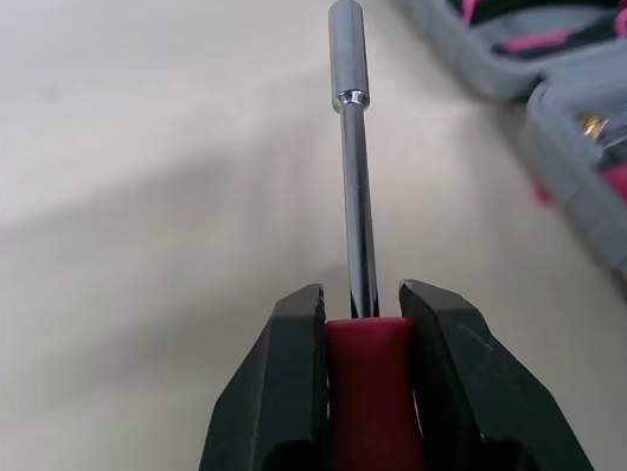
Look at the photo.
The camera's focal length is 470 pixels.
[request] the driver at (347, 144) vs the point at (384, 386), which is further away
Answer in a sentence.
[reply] Comparing the point at (384, 386) and the driver at (347, 144), the more distant object is the driver at (347, 144).
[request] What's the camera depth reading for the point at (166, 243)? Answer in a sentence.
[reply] The point at (166, 243) appears at a camera distance of 145 millimetres.
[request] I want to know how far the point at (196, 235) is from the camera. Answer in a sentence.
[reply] In camera coordinates, the point at (196, 235) has a depth of 147 millimetres.
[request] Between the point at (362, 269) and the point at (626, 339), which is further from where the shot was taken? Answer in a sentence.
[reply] Of the two, the point at (626, 339) and the point at (362, 269), the farther is the point at (626, 339).
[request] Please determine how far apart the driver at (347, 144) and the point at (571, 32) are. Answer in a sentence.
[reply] The straight-line distance between the driver at (347, 144) and the point at (571, 32) is 127 millimetres.
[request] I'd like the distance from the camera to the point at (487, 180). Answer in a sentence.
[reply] The estimated depth of the point at (487, 180) from the camera is 158 millimetres.
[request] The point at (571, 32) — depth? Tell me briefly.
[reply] The point at (571, 32) is at a depth of 180 millimetres.
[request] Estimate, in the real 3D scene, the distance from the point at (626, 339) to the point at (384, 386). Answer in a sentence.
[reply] Taking depth into account, the point at (626, 339) and the point at (384, 386) are 90 millimetres apart.
